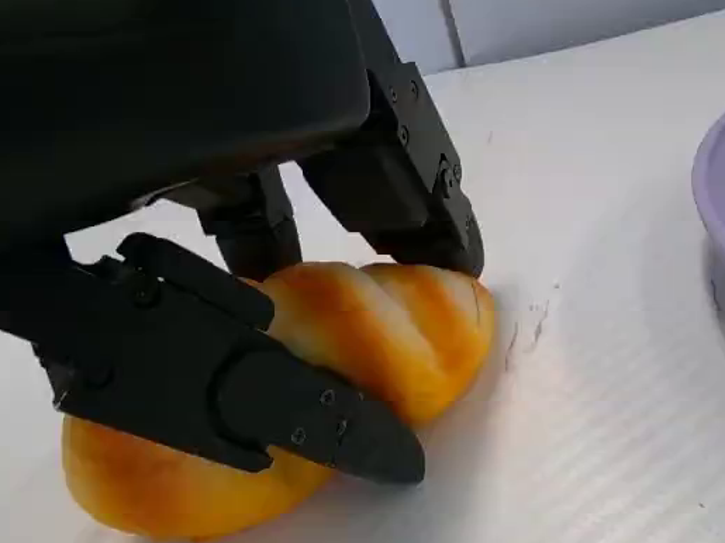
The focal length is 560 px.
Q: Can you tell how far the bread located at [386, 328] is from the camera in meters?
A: about 0.119 meters
